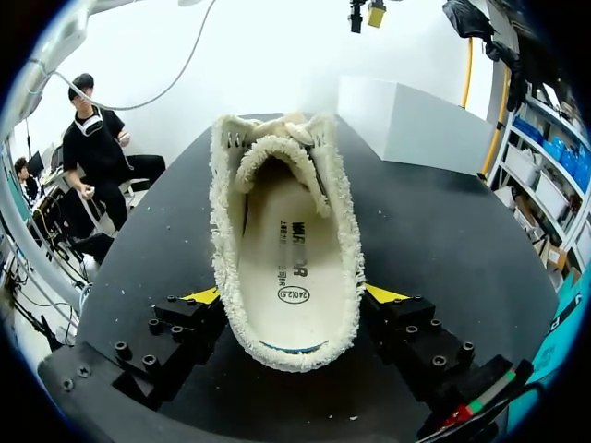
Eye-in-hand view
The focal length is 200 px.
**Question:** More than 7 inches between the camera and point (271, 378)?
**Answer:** No.

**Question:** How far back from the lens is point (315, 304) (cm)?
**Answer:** 9.6 centimeters.

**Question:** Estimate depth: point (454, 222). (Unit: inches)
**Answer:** 7.5 inches.

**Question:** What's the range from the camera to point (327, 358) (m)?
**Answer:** 0.067 meters.

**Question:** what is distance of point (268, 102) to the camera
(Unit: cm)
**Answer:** 116.8 centimeters.

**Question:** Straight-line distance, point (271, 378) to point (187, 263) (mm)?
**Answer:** 114 millimeters.

